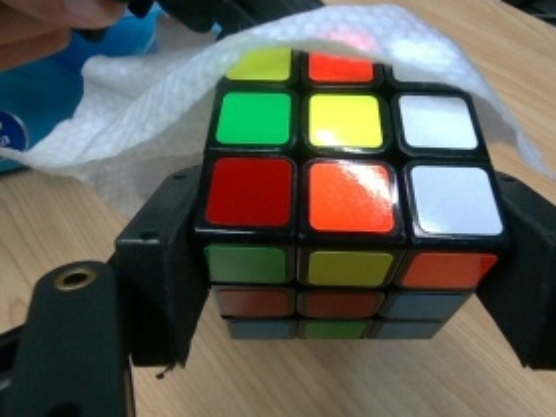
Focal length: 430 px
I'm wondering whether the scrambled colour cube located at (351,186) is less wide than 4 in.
yes
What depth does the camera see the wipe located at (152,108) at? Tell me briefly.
Its depth is about 4.0 in.
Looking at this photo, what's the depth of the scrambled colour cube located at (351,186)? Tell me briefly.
Approximately 2.7 in.
